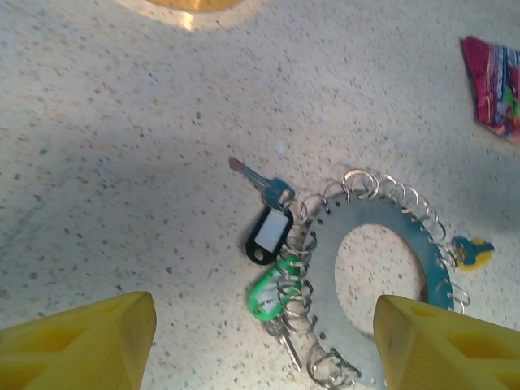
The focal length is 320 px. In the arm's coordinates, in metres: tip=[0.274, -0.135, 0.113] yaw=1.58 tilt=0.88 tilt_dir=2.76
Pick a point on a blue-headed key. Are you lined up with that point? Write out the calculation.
Blue-headed key: at (268, 185)
Where the gripper would land if lowered straight down: (191, 304)
Offset right in the picture ~ 0.048 m
Offset up in the picture ~ 0.080 m
Picture right, in the arm's axes = (cos(yaw), sin(yaw)) = (cos(1.58), sin(1.58)) = (-0.009, 1.000)
Picture up, in the arm's axes = (-sin(yaw), cos(yaw)) = (-1.000, -0.009)
Move = offset right * picture right + offset up * picture up = 0.048 * (-0.009, 1.000) + 0.080 * (-1.000, -0.009) = (-0.080, 0.047) m
Target = tip + move = (0.274, -0.135) + (-0.080, 0.047) = (0.194, -0.088) m
Distance to move = sqrt((-0.080)**2 + 0.047**2) = 0.093 m
Lined up (within 0.02 m)? 0.093 >= 0.02, so no
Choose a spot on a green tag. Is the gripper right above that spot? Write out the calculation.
Green tag: at (266, 294)
Where the gripper would land if lowered straight down: (191, 304)
Offset right in the picture ~ 0.046 m
Offset up in the picture ~ 0.006 m
Picture right, in the arm's axes = (cos(yaw), sin(yaw)) = (cos(1.58), sin(1.58)) = (-0.009, 1.000)
Picture up, in the arm's axes = (-sin(yaw), cos(yaw)) = (-1.000, -0.009)
Move = offset right * picture right + offset up * picture up = 0.046 * (-0.009, 1.000) + 0.006 * (-1.000, -0.009) = (-0.006, 0.046) m
Target = tip + move = (0.274, -0.135) + (-0.006, 0.046) = (0.268, -0.089) m
Distance to move = sqrt((-0.006)**2 + 0.046**2) = 0.046 m
Lined up (within 0.02 m)? 0.046 >= 0.02, so no
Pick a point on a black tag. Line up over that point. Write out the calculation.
Black tag: at (268, 234)
Where the gripper would land if lowered straight down: (191, 304)
Offset right in the picture ~ 0.045 m
Offset up in the picture ~ 0.044 m
Picture right, in the arm's axes = (cos(yaw), sin(yaw)) = (cos(1.58), sin(1.58)) = (-0.009, 1.000)
Picture up, in the arm's axes = (-sin(yaw), cos(yaw)) = (-1.000, -0.009)
Move = offset right * picture right + offset up * picture up = 0.045 * (-0.009, 1.000) + 0.044 * (-1.000, -0.009) = (-0.044, 0.045) m
Target = tip + move = (0.274, -0.135) + (-0.044, 0.045) = (0.230, -0.090) m
Distance to move = sqrt((-0.044)**2 + 0.045**2) = 0.063 m
Lined up already (within 0.02 m)? 0.063 >= 0.02, so no
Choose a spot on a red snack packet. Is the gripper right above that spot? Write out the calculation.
Red snack packet: at (496, 77)
Where the gripper would land if lowered straight down: (191, 304)
Offset right in the picture ~ 0.309 m
Offset up in the picture ~ 0.235 m
Picture right, in the arm's axes = (cos(yaw), sin(yaw)) = (cos(1.58), sin(1.58)) = (-0.009, 1.000)
Picture up, in the arm's axes = (-sin(yaw), cos(yaw)) = (-1.000, -0.009)
Move = offset right * picture right + offset up * picture up = 0.309 * (-0.009, 1.000) + 0.235 * (-1.000, -0.009) = (-0.238, 0.307) m
Target = tip + move = (0.274, -0.135) + (-0.238, 0.307) = (0.036, 0.172) m
Distance to move = sqrt((-0.238)**2 + 0.307**2) = 0.388 m
Lined up (within 0.02 m)? 0.388 >= 0.02, so no
